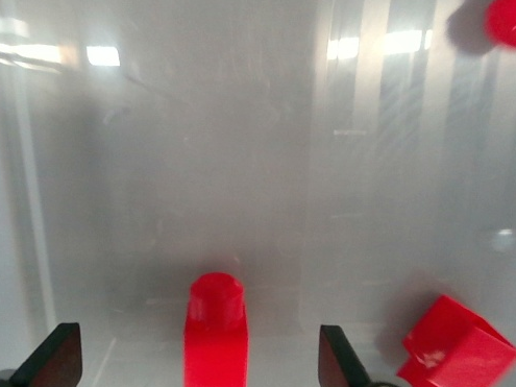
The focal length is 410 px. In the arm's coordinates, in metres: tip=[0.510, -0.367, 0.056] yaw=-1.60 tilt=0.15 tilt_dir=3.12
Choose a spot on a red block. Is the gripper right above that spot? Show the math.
Red block: at (217, 336)
Going straight down, the gripper lands at: (203, 310)
Gap right in the picture ≈ 0.006 m
Gap up in the picture ≈ -0.011 m
Picture right, in the arm's axes = (cos(yaw), sin(yaw)) = (cos(-1.60), sin(-1.60)) = (-0.029, -1.000)
Picture up, in the arm's axes = (-sin(yaw), cos(yaw)) = (1.000, -0.029)
Move = gap right · picture right + gap up · picture up = 0.006 · (-0.029, -1.000) + (-0.011) · (1.000, -0.029) = (-0.011, -0.006) m
Goal = tip + move = (0.510, -0.367) + (-0.011, -0.006) = (0.499, -0.373) m
Length of the move = √((-0.011)² + (-0.006)²) = 0.013 m
Lined up (within 0.02 m)? 0.013 < 0.02, so yes
